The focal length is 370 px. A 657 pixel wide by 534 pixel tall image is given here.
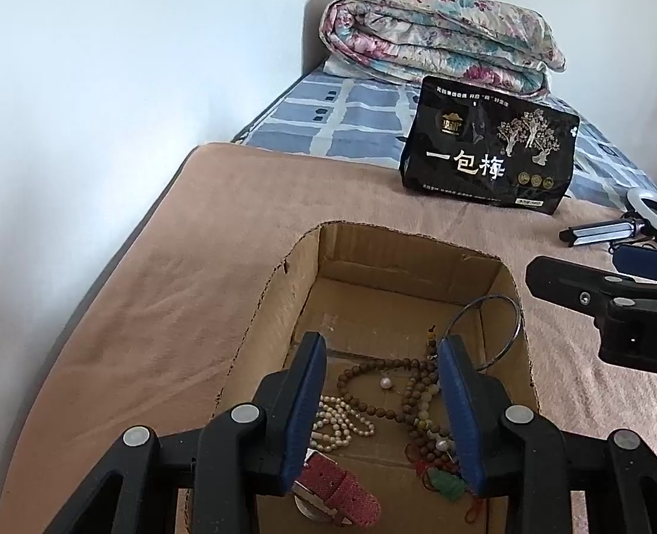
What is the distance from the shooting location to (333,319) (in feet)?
0.993

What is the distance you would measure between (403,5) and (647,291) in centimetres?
101.9

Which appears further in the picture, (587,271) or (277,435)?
(587,271)

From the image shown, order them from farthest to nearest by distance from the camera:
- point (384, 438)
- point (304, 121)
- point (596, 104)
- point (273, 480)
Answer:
point (596, 104) → point (304, 121) → point (384, 438) → point (273, 480)

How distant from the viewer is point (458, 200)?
1.538 feet

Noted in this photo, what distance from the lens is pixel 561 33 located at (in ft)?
3.630

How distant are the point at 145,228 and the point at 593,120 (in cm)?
183.2

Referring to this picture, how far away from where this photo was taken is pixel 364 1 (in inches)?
32.02

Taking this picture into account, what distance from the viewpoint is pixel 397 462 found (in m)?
0.215

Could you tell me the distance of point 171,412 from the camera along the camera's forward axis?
0.765 ft

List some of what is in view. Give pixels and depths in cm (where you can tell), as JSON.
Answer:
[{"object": "folded floral quilt", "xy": [442, 33], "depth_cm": 87.0}, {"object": "thin blue bangle", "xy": [490, 331]}, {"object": "black snack bag", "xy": [490, 154], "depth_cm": 43.2}, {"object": "open cardboard box", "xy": [283, 304], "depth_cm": 27.3}, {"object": "white pearl bracelet", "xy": [337, 421]}, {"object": "green pendant", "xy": [448, 487], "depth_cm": 19.5}]

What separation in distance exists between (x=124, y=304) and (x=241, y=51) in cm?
49.0

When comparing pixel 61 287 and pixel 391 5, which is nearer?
pixel 61 287

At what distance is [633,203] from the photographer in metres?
0.496

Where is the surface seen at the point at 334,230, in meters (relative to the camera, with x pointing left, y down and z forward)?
(-0.005, -0.031, 0.311)

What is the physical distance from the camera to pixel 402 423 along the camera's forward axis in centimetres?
23.5

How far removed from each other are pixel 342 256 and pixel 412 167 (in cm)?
19.2

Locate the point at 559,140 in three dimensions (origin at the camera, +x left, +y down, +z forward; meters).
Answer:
(-0.314, -0.175, 0.416)
